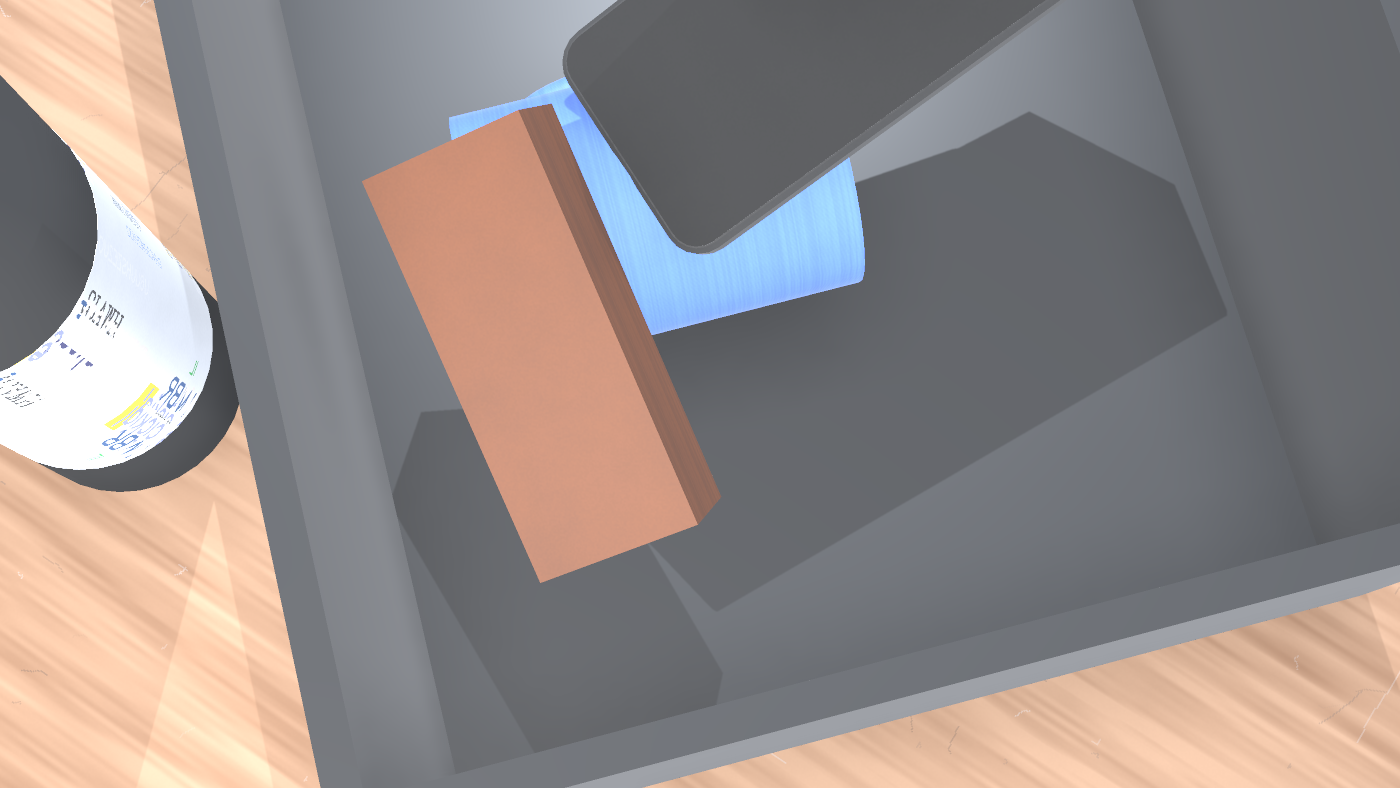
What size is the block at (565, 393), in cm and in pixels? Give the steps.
Actual size ≈ 12.1 cm
Edges: (455, 138), (632, 548)
Apparent size = √((632 - 455)² + (548 - 138)²) = 447 px
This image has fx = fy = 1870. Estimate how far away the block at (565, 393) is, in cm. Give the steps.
Distance from the camera = focal length · actual size / apparent size = 1870 · 12.1 / 447 = 50.6 cm
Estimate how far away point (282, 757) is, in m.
0.586
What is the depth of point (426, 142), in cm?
62.8
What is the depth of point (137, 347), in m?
0.511
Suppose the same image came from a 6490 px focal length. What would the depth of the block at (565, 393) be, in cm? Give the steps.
Distance from the camera = focal length · actual size / apparent size = 6490 · 12.1 / 447 = 175.7 cm
